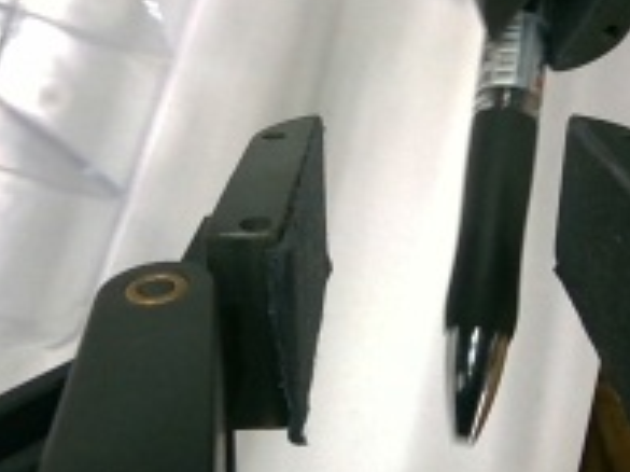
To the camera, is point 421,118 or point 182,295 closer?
point 182,295

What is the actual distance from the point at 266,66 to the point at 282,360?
137mm

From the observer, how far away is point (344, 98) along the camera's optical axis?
0.206 m

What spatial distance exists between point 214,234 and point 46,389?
0.024 m

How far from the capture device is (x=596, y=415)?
0.245 metres

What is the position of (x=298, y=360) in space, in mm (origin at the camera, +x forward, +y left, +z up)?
(87, 2, -15)

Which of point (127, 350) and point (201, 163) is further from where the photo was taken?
point (201, 163)

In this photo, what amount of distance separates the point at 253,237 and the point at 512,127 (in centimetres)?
5.5

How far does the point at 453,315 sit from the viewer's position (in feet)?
0.353

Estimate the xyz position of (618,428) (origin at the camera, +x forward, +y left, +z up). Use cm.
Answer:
(22.7, -10.2, -6.4)

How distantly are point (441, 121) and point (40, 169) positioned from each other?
0.113 m

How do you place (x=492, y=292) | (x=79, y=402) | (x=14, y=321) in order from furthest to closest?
(x=14, y=321)
(x=492, y=292)
(x=79, y=402)

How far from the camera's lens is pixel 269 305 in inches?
3.19

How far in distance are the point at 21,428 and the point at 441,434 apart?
0.144 meters

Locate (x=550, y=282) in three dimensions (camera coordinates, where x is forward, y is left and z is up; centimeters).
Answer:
(20.5, -7.1, -1.4)

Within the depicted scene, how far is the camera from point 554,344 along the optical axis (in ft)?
0.667

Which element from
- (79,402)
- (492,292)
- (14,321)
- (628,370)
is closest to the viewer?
(79,402)

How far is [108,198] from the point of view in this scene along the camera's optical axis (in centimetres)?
19.9

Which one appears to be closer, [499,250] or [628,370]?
[628,370]

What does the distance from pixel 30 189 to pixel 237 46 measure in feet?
0.224

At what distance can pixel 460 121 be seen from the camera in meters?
0.207

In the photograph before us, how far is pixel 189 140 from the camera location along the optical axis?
0.202m

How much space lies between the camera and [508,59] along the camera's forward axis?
0.385 ft
